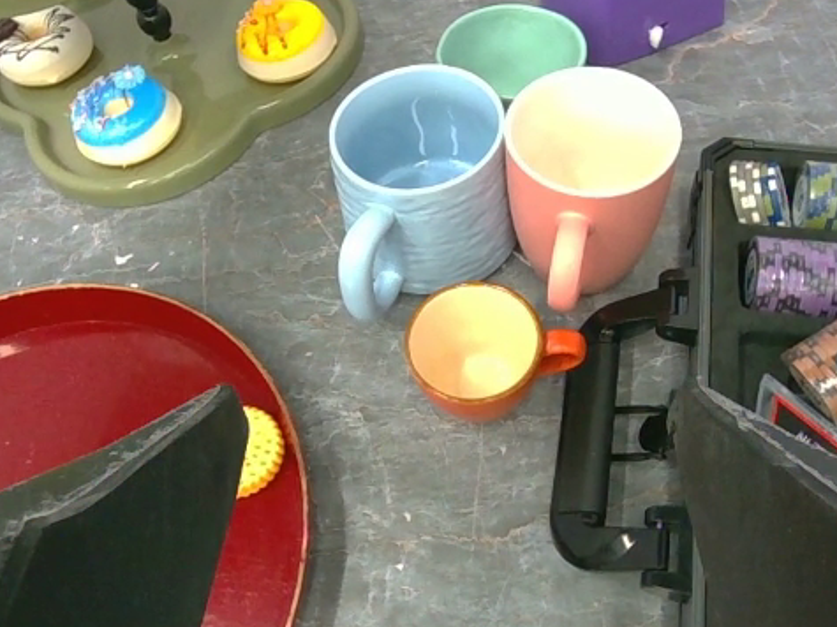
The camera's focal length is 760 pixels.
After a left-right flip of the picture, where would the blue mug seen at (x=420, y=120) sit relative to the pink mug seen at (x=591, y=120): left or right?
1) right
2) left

1

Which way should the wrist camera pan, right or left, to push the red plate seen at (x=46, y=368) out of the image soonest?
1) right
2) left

1

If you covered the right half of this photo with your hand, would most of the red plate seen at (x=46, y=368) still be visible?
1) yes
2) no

1

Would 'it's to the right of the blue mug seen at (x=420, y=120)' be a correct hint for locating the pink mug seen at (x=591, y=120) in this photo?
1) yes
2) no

1

